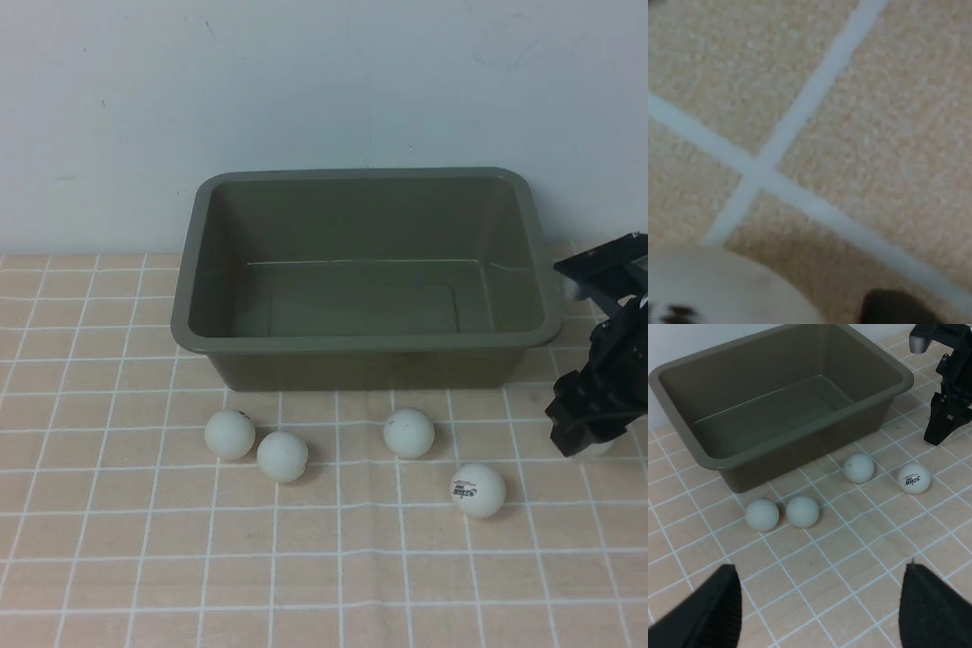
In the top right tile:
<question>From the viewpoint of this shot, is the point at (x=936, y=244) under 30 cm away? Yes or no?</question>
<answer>Yes</answer>
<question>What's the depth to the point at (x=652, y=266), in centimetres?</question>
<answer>10.9 cm</answer>
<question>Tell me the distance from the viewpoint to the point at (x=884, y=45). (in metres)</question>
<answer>0.127 m</answer>
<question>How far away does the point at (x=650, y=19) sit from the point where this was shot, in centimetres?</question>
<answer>12.4 cm</answer>
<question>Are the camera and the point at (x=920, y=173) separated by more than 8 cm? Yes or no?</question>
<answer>Yes</answer>
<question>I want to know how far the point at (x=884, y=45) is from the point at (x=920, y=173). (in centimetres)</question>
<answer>1.7 cm</answer>
